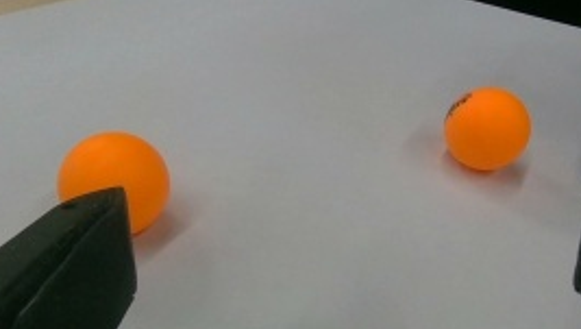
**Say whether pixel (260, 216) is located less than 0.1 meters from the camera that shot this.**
Nope.

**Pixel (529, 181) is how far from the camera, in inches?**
It's roughly 9.1 inches from the lens.

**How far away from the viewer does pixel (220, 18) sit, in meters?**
Around 0.372 meters.

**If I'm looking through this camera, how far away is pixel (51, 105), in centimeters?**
Depth: 25.9 centimeters.

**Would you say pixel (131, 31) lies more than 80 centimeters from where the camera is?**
Nope.

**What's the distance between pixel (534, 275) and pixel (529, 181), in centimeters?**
My estimate is 6.4 centimeters.

